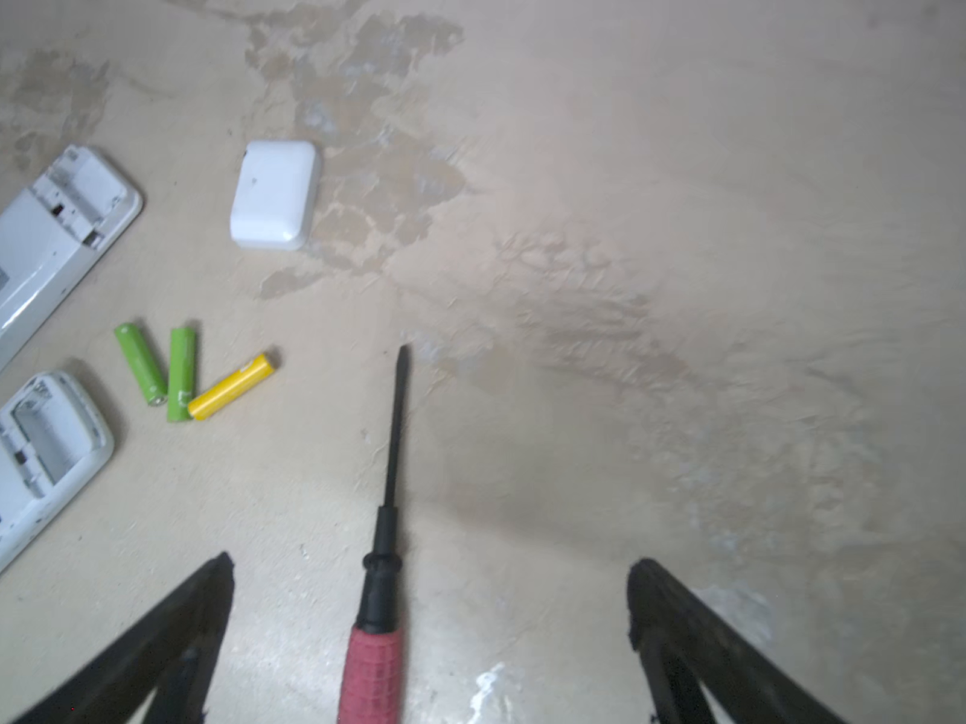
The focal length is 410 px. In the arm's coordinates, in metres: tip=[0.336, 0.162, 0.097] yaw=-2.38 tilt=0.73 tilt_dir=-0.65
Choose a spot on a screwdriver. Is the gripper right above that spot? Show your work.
Screwdriver: pixel (371, 677)
Spot straight below the gripper: (454, 535)
Offset right in the picture ≈ -0.031 m
Offset up in the picture ≈ -0.045 m
Picture right, in the arm's axes = (cos(yaw), sin(yaw)) = (cos(-2.38), sin(-2.38)) = (-0.724, -0.690)
Picture up, in the arm's axes = (-sin(yaw), cos(yaw)) = (0.690, -0.724)
Move = offset right × picture right + offset up × picture up = -0.031 × (-0.724, -0.690) + (-0.045) × (0.690, -0.724) = (-0.009, 0.054) m
Target = tip + move = (0.336, 0.162) + (-0.009, 0.054) = (0.327, 0.216) m
Length of the move = √((-0.009)² + 0.054²) = 0.055 m
Lined up (within 0.02 m)? 0.055 ≥ 0.02, so no
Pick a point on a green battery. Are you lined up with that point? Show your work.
Green battery: pixel (137, 355)
Spot straight below the gripper: (454, 535)
Offset right in the picture ≈ -0.153 m
Offset up in the picture ≈ 0.077 m
Picture right, in the arm's axes = (cos(yaw), sin(yaw)) = (cos(-2.38), sin(-2.38)) = (-0.724, -0.690)
Picture up, in the arm's axes = (-sin(yaw), cos(yaw)) = (0.690, -0.724)
Move = offset right × picture right + offset up × picture up = -0.153 × (-0.724, -0.690) + 0.077 × (0.690, -0.724) = (0.164, 0.050) m
Target = tip + move = (0.336, 0.162) + (0.164, 0.050) = (0.500, 0.212) m
Length of the move = √(0.164² + 0.050²) = 0.171 m
Lined up (within 0.02 m)? 0.171 ≥ 0.02, so no
